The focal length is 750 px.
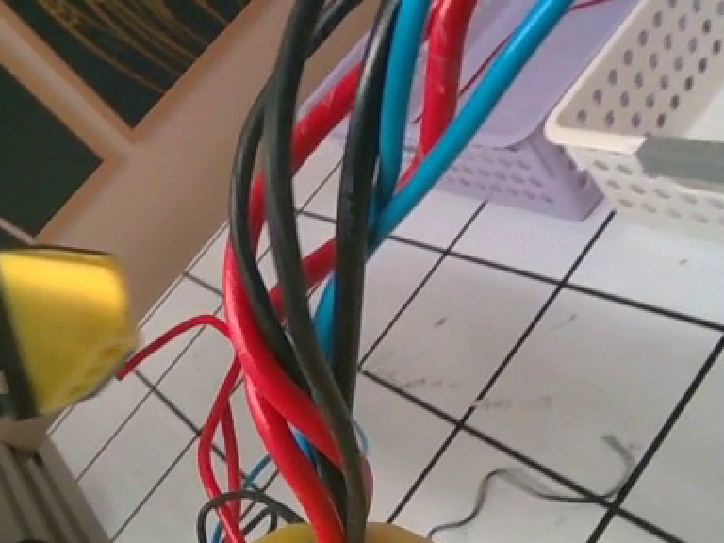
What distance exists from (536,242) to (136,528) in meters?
0.34

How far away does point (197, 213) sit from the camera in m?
0.80

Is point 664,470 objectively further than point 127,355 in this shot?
Yes

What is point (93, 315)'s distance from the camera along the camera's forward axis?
0.22 metres

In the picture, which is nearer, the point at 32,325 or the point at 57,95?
the point at 32,325

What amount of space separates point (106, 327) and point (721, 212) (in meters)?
0.28

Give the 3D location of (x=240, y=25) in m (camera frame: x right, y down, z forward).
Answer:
(-0.131, -0.263, 0.800)

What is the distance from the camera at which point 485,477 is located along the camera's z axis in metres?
0.38

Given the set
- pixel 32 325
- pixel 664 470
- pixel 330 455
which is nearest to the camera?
pixel 330 455

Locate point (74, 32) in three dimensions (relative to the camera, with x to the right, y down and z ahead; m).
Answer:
(-0.276, -0.229, 0.707)

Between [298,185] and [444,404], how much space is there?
33.5 cm

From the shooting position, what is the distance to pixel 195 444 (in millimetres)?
536

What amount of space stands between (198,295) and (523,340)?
35.5 cm

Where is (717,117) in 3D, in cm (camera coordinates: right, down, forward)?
(20.5, -8.8, 44.1)

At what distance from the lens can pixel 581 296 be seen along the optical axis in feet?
1.36

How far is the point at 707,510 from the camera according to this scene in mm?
304

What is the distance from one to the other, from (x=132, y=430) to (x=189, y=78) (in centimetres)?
37.9

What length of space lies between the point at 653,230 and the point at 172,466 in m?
0.36

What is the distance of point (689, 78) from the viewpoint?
0.44 metres

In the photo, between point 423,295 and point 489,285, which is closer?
point 489,285

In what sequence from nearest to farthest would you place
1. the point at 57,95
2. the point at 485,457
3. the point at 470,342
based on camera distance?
1. the point at 485,457
2. the point at 470,342
3. the point at 57,95

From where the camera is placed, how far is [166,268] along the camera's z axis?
792 mm

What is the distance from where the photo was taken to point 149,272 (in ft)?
2.60
